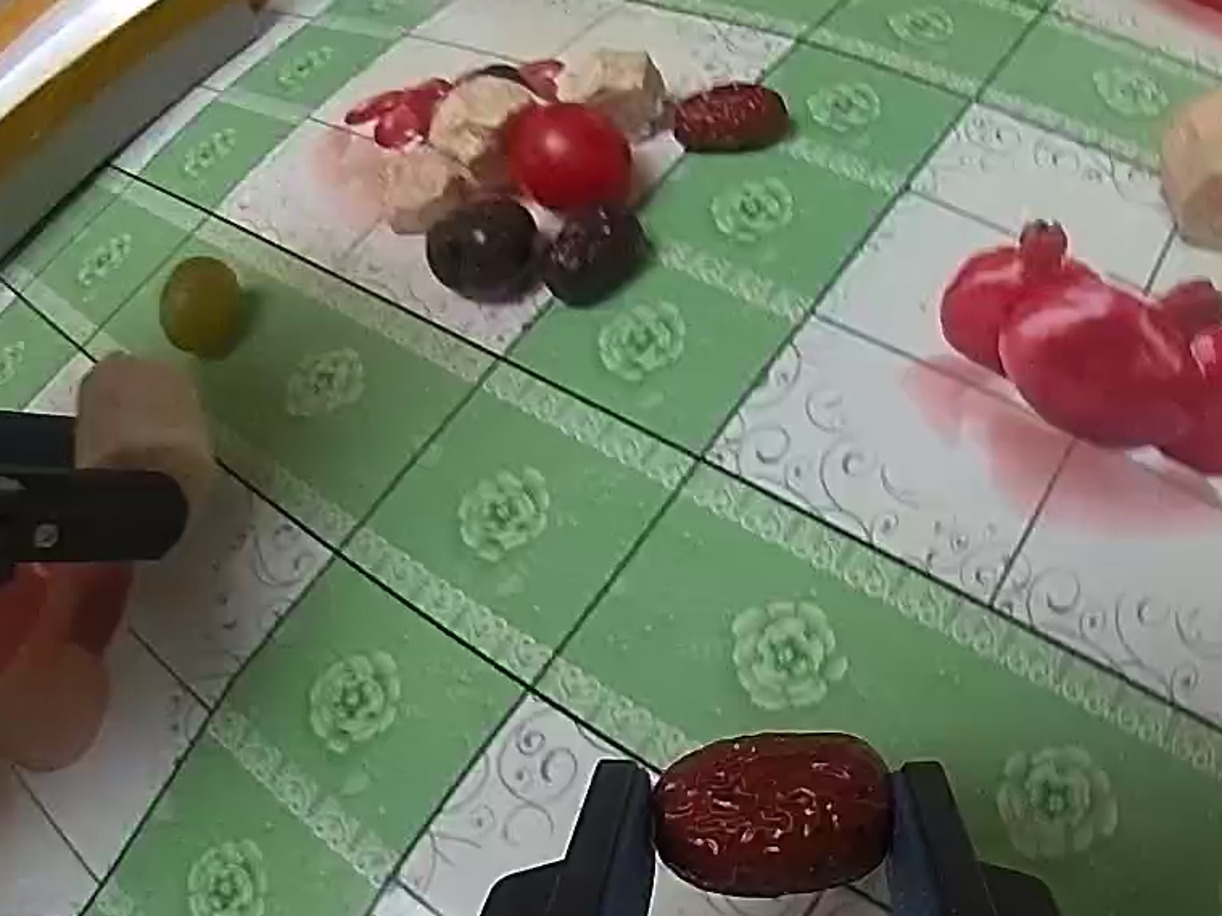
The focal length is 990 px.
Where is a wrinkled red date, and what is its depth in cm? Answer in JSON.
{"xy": [778, 813], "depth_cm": 11.1}
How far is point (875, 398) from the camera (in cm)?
21.5
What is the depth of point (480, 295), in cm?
23.9
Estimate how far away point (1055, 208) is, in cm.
24.0
